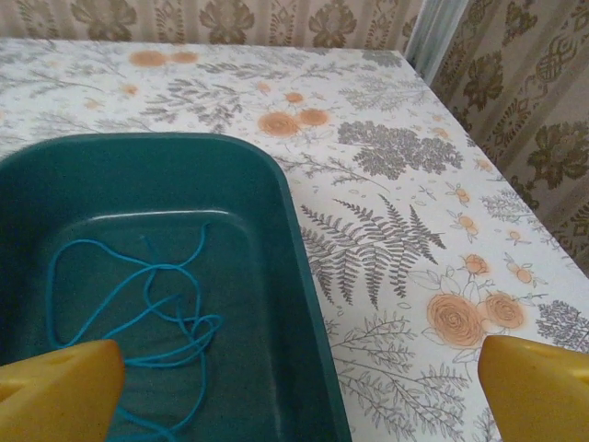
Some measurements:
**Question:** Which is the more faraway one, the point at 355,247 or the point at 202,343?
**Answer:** point at 355,247

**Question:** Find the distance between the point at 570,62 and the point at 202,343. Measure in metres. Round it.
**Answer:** 0.41

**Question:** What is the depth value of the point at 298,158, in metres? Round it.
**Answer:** 0.33

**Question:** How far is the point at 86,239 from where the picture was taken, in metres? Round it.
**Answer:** 0.24

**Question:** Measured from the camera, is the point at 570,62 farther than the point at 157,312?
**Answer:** yes

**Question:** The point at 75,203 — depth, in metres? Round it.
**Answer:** 0.24

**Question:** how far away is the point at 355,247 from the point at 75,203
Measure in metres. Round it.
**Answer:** 0.20

